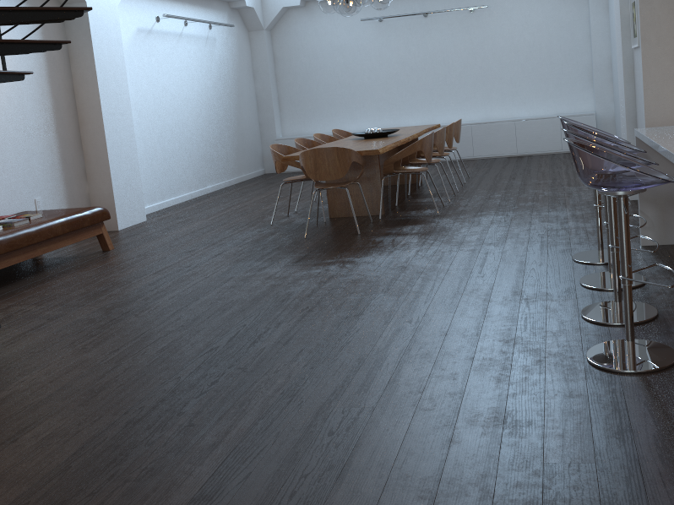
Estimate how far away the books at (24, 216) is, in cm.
663.8
